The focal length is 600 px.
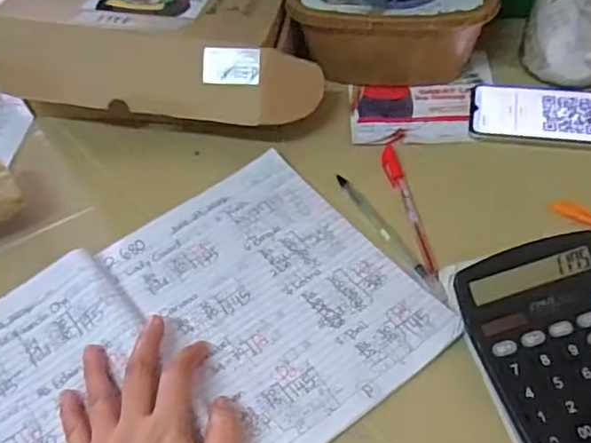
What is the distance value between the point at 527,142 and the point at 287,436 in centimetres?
34.9

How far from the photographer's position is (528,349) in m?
0.402

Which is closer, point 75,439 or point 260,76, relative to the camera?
point 75,439

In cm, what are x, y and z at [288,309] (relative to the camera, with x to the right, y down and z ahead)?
(-0.5, 7.0, 46.6)

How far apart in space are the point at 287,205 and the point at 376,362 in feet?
0.552

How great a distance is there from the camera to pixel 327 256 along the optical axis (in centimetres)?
49.5

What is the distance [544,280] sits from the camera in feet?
1.405

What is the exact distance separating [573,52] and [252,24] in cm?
29.9

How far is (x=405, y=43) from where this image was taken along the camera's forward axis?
1.847 feet

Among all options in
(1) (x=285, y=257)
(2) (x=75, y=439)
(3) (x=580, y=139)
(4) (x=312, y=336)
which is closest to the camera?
(2) (x=75, y=439)

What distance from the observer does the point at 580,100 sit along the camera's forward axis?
1.891 ft

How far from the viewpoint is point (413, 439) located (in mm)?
397

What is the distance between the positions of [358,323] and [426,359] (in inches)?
2.25

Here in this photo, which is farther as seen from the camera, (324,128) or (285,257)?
(324,128)

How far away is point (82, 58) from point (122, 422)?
0.321 m

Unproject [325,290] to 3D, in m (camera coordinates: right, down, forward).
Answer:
(0.024, 0.056, 0.473)

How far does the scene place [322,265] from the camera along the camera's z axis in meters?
0.490

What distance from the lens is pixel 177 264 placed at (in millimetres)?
497

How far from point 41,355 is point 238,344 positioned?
14.8 centimetres

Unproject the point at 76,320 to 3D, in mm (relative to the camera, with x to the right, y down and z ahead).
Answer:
(-168, 77, 460)

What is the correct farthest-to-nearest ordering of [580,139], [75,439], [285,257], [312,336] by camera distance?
[580,139]
[285,257]
[312,336]
[75,439]

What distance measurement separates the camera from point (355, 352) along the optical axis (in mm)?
434

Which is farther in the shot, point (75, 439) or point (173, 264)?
point (173, 264)
